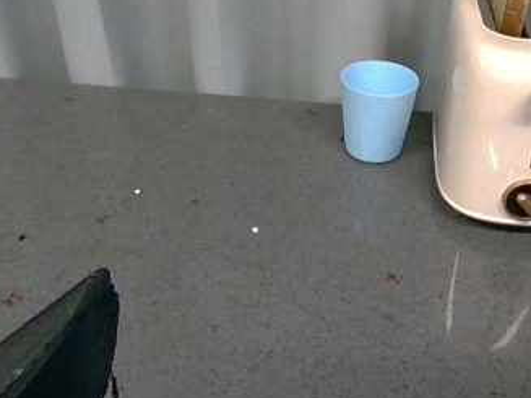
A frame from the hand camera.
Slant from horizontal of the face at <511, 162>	89°
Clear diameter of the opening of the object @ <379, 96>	2.7 inches
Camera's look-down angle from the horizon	35°
